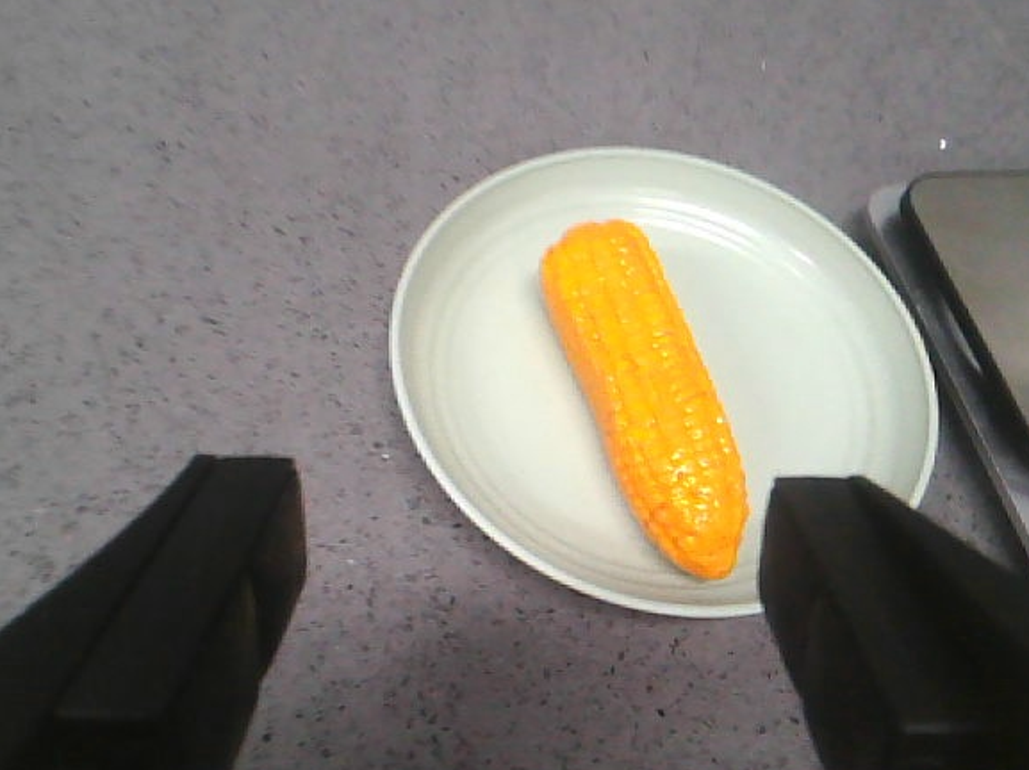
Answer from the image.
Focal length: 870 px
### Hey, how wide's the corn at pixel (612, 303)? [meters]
0.041 m

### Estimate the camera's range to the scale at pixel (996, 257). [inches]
13.9 in

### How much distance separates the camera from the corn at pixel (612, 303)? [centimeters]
30.9 cm

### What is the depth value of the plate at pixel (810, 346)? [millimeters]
346 mm

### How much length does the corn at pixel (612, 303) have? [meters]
0.132 m

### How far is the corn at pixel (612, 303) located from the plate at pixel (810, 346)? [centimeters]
9.1 cm

